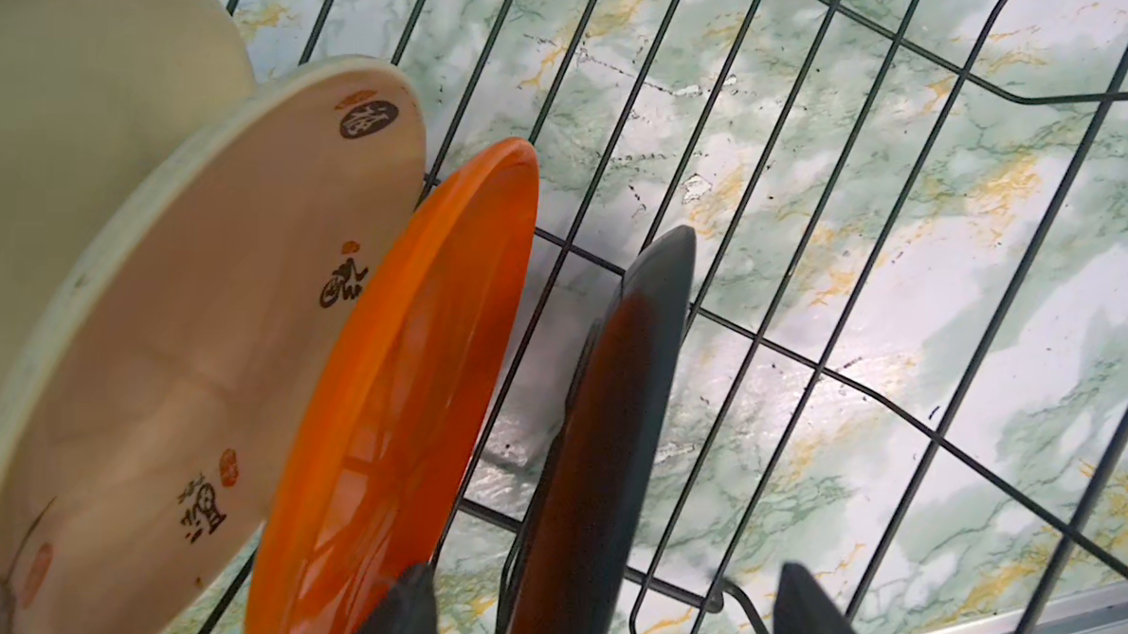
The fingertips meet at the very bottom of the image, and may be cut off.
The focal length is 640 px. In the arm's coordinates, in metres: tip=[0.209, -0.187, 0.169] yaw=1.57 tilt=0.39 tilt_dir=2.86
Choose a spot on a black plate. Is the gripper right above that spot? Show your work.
Black plate: at (589, 492)
Where the gripper would land: (584, 533)
Offset right in the image ≈ 0.002 m
Offset up in the image ≈ 0.004 m
Image right, in the arm's axes = (cos(yaw), sin(yaw)) = (cos(1.57), sin(1.57)) = (0.001, 1.000)
Image up, in the arm's axes = (-sin(yaw), cos(yaw)) = (-1.000, 0.001)
Move = offset right × image right + offset up × image up = 0.002 × (0.001, 1.000) + 0.004 × (-1.000, 0.001) = (-0.004, 0.002) m
Target = tip + move = (0.209, -0.187) + (-0.004, 0.002) = (0.205, -0.185) m
Length of the move = √((-0.004)² + 0.002²) = 0.004 m
Lined up (within 0.02 m)? 0.004 < 0.02, so yes
